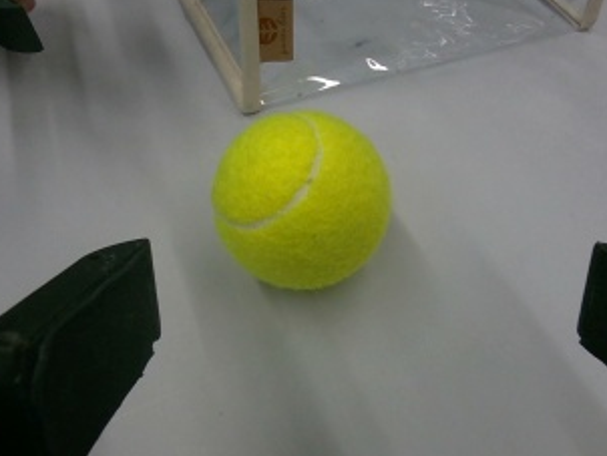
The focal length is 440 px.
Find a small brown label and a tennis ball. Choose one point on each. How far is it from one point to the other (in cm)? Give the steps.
Small brown label: at (274, 13), depth ~ 21.0 cm
Tennis ball: at (300, 183), depth ~ 13.6 cm
Difference across the image ~ 9.2 cm
Depth difference = 21.0 - 13.6 = 7.4 cm
Total distance = sqrt(difference across the image**2 + depth difference**2) = sqrt(9.2**2 + 7.4**2) = 11.8 cm
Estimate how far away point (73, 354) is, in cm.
6.2
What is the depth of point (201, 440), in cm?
15.1
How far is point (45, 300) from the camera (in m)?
0.07
